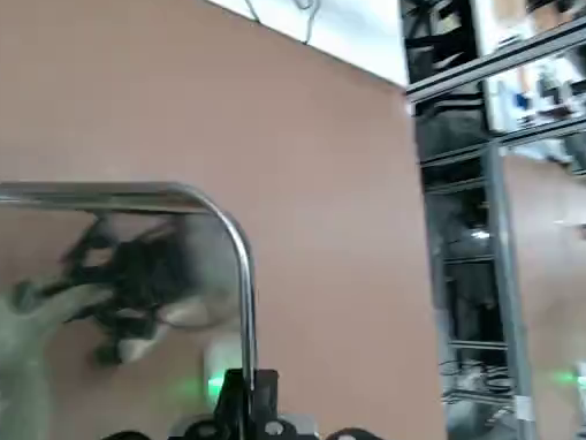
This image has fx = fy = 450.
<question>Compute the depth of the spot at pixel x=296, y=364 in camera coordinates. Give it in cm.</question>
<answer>It's roughly 73.9 cm from the lens.</answer>
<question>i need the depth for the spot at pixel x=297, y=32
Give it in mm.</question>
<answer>Depth: 859 mm.</answer>
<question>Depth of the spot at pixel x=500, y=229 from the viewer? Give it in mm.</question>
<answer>Approximately 1551 mm.</answer>
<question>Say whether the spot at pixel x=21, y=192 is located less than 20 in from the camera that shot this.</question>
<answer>Yes.</answer>
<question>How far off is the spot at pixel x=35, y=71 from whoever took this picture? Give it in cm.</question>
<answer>50.3 cm.</answer>
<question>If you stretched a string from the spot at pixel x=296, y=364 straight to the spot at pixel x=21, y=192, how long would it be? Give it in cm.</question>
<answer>Looks like 61.9 cm.</answer>
